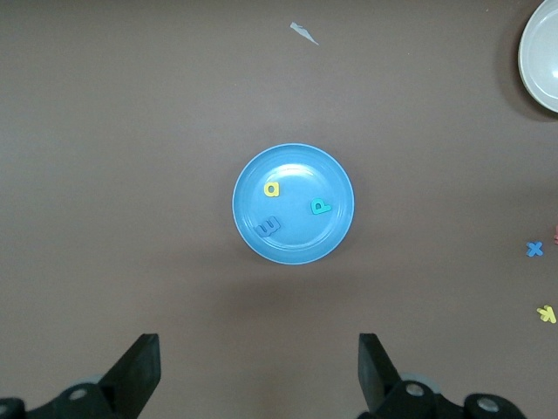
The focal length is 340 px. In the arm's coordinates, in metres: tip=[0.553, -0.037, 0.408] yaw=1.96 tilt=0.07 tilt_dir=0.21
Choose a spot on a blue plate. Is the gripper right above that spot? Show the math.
Blue plate: at (293, 196)
Spot straight below the gripper: (278, 213)
Error right in the image ≈ 0.025 m
Error up in the image ≈ 0.027 m
Image right, in the arm's axes = (cos(yaw), sin(yaw)) = (cos(1.96), sin(1.96)) = (-0.379, 0.925)
Image up, in the arm's axes = (-sin(yaw), cos(yaw)) = (-0.925, -0.379)
Move = error right × image right + error up × image up = 0.025 × (-0.379, 0.925) + 0.027 × (-0.925, -0.379) = (-0.034, 0.013) m
New position = tip + move = (0.553, -0.037) + (-0.034, 0.013) = (0.519, -0.024) m
Distance to move = √((-0.034)² + 0.013²) = 0.036 m
Lined up (within 0.02 m)? 0.036 ≥ 0.02, so no
